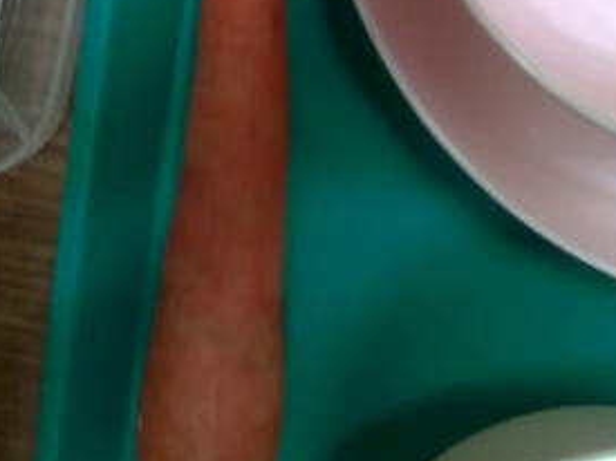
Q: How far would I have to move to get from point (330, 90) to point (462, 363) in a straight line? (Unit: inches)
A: 2.5
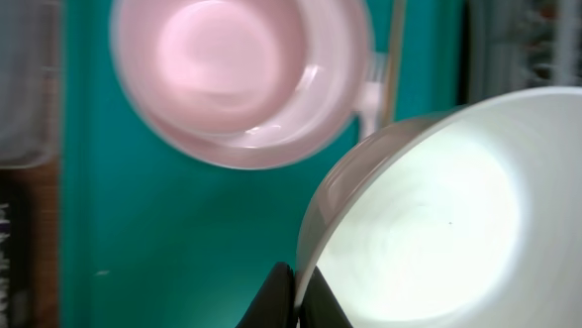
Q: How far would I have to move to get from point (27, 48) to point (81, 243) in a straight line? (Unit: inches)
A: 5.6
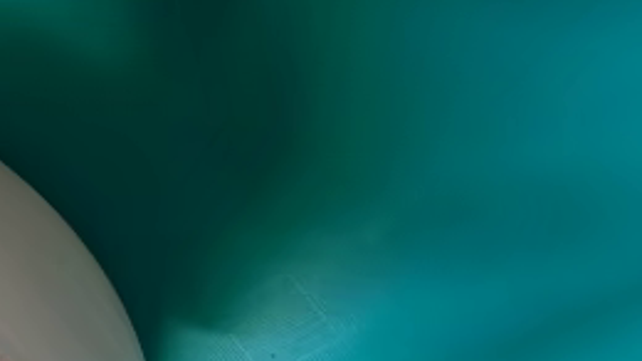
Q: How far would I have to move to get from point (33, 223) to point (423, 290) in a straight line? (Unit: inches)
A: 2.0
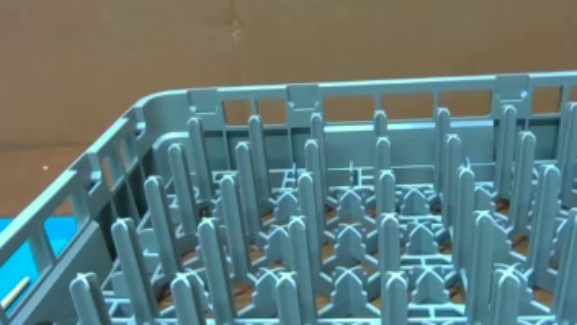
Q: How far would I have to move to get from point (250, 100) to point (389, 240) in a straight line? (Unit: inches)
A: 8.8
